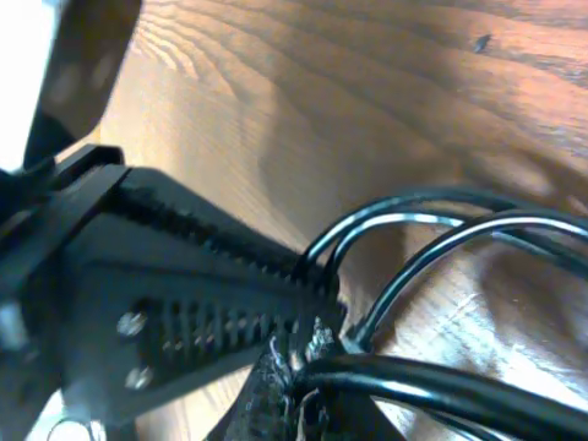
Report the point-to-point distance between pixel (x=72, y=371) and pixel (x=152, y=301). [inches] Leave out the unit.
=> 1.2
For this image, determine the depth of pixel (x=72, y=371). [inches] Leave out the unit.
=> 4.2
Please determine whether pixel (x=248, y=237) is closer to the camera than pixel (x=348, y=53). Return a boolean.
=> true
